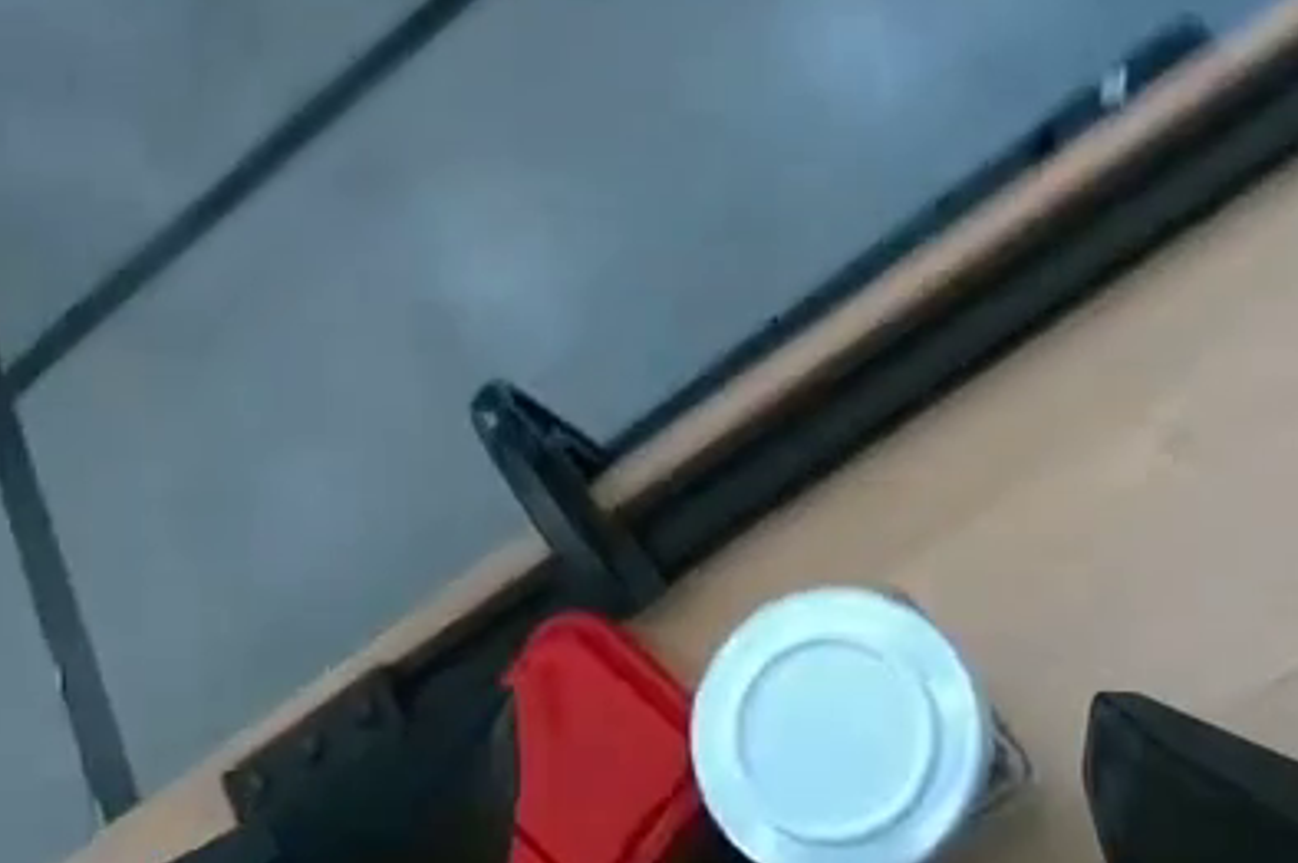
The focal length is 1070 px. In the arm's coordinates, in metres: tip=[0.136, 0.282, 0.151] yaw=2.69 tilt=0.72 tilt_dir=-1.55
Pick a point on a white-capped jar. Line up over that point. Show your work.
White-capped jar: at (841, 739)
Spot straight below the gripper: (881, 778)
Offset right in the picture ≈ -0.005 m
Offset up in the picture ≈ 0.005 m
Picture right, in the arm's axes = (cos(yaw), sin(yaw)) = (cos(2.69), sin(2.69)) = (-0.900, 0.436)
Picture up, in the arm's axes = (-sin(yaw), cos(yaw)) = (-0.436, -0.900)
Move = offset right × picture right + offset up × picture up = -0.005 × (-0.900, 0.436) + 0.005 × (-0.436, -0.900) = (0.002, -0.007) m
Goal = tip + move = (0.136, 0.282) + (0.002, -0.007) = (0.138, 0.275) m
Distance to move = √(0.002² + (-0.007)²) = 0.007 m
Lined up already (within 0.02 m)? 0.007 < 0.02, so yes
